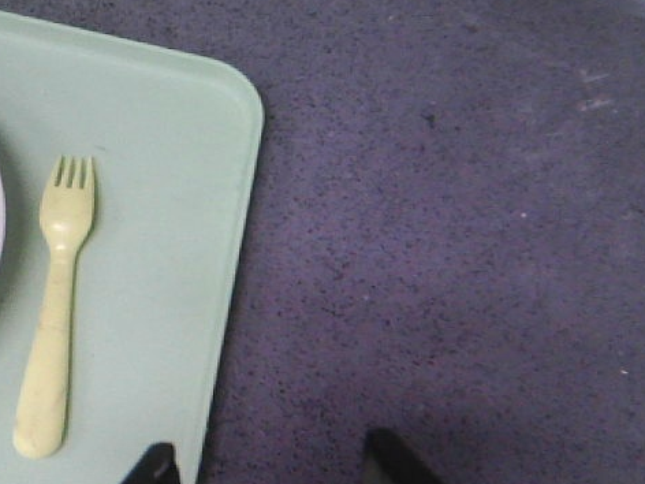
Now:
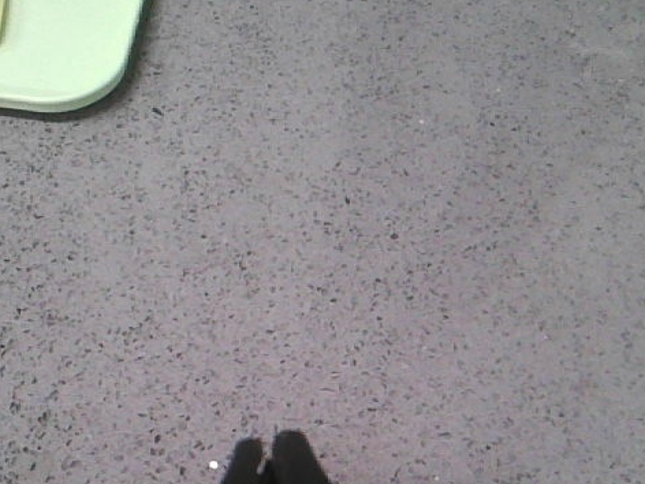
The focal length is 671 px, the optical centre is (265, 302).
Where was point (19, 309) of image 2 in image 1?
out of view
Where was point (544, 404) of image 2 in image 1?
out of view
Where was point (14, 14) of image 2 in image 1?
[77, 403]
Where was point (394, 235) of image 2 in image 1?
out of view
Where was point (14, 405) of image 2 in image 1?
out of view
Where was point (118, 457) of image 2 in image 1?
out of view
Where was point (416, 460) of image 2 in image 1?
out of view
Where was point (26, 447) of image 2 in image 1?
out of view
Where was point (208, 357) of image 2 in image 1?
out of view
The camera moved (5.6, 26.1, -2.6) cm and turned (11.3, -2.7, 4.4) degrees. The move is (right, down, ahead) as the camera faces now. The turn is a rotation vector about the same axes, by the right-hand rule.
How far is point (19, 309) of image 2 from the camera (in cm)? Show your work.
Same point in image 1: out of view, so can't triangulate
Depth ~ 26.1 cm
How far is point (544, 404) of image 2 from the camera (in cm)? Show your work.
Same point in image 1: out of view, so can't triangulate
Depth ~ 25.7 cm
